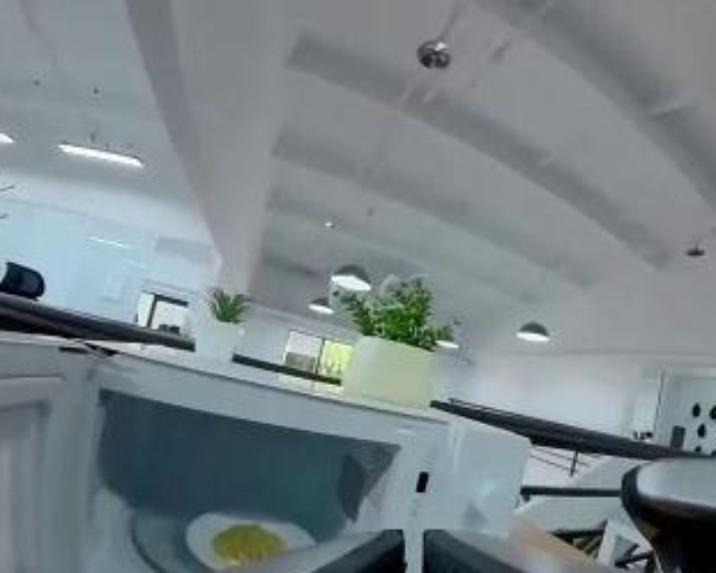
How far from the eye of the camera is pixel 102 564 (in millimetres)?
224

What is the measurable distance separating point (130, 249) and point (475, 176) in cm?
451.3

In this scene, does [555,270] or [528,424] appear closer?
[528,424]

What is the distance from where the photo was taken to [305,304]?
6207mm

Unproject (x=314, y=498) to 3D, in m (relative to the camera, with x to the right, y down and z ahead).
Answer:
(-0.080, 0.344, 0.505)

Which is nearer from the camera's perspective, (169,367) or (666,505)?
(666,505)

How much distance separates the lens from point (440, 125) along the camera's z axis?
11.228 ft

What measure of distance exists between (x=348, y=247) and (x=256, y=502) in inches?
212.98

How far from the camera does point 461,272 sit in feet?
18.510

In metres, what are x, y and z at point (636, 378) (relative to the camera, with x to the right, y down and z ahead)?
(4.513, 1.321, 4.461)

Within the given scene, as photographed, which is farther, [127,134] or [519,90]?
[127,134]

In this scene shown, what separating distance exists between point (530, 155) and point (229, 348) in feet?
12.712

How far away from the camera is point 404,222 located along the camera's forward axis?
4931 millimetres

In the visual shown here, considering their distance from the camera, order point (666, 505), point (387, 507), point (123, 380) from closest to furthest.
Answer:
1. point (666, 505)
2. point (123, 380)
3. point (387, 507)

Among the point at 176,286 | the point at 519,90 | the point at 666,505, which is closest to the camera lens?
the point at 666,505

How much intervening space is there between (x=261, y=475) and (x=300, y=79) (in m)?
3.638

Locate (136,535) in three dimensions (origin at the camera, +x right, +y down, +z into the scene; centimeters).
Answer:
(-24.6, 24.8, 28.3)

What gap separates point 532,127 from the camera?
3.085m

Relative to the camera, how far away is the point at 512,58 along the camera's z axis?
2475 millimetres

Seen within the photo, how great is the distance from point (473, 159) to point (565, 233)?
173.3 cm

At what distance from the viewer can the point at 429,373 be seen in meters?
0.445

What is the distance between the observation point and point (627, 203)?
3.428 m

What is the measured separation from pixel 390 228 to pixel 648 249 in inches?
145.67
